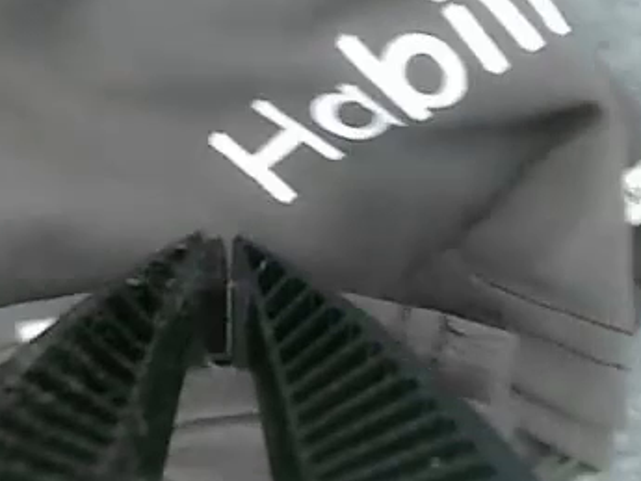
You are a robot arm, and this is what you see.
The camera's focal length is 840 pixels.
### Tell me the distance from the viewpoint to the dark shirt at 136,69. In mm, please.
Approx. 142 mm.

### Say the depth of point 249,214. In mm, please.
Approx. 150 mm.

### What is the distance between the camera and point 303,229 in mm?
Approx. 151 mm.

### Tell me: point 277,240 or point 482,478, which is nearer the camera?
Point 482,478.

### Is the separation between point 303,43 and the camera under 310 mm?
Yes.

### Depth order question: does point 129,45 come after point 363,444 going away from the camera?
Yes.

